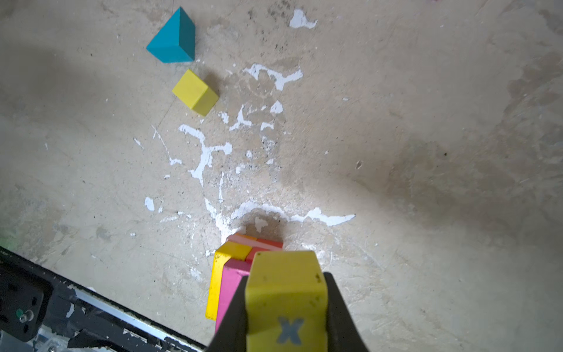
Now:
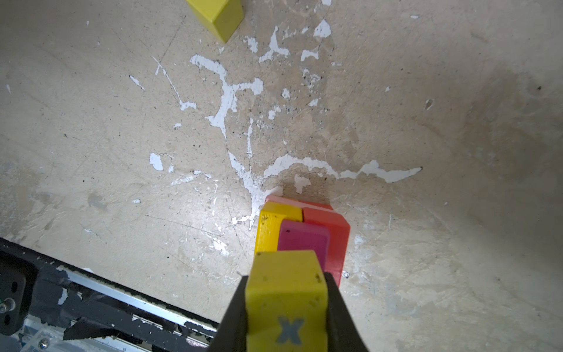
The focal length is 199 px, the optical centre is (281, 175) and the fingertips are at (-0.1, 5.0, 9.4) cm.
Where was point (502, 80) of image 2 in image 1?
[415, 147]
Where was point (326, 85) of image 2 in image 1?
[280, 149]
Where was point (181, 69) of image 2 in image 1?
[171, 134]
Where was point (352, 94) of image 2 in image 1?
[299, 156]
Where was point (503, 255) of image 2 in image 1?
[426, 290]
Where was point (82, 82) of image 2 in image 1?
[99, 142]
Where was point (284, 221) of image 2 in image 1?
[230, 260]
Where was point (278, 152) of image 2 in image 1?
[242, 198]
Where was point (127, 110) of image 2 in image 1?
[130, 163]
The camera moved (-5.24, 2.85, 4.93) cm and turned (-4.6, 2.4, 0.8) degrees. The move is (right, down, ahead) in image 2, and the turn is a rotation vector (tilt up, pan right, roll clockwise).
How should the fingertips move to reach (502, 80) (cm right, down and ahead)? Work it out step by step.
In image 1: (415, 147)
Lens distortion: small
Corrected for the turn = (415, 147) rotated by (4.6, -2.4, -0.8) degrees = (405, 130)
Disparity in x = 405 - 502 = -97 px
Pixels from centre = 405 - 281 = 124 px
Depth = (focal length × move right - pixels from centre × move ahead) / disparity = (199 × (-5.24) - 124 × 4.93) / (-97) = (-1042.76 - 611.32) / (-97) = -1654.08 / (-97) = 17.1 cm
Right of the camera ≈ 19.1 cm
Down from the camera ≈ -7.6 cm
Offset = (right, down, depth) - fingertips = (19.1, -7.6, 17.1) - (-0.1, 5.0, 9.4) = (19.2, -12.6, 7.7) cm
Would closing now pinch that exact spot? no
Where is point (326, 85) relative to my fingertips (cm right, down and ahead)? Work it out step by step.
In image 1: (280, 149)
Lens distortion: small
Corrected for the turn = (280, 149) rotated by (4.6, -2.4, -0.8) degrees = (271, 133)
Disparity in x = 271 - 326 = -55 px
Pixels from centre = 271 - 281 = -10 px
Depth = (focal length × move right - pixels from centre × move ahead) / disparity = (199 × (-5.24) - (-10) × 4.93) / (-55) = (-1042.76 - (-49.3)) / (-55) = -993.46 / (-55) = 18.1 cm
Right of the camera ≈ 4.1 cm
Down from the camera ≈ -7.6 cm
Offset = (right, down, depth) - fingertips = (4.1, -7.6, 18.1) - (-0.1, 5.0, 9.4) = (4.2, -12.6, 8.7) cm
Would closing now pinch that exact spot? no
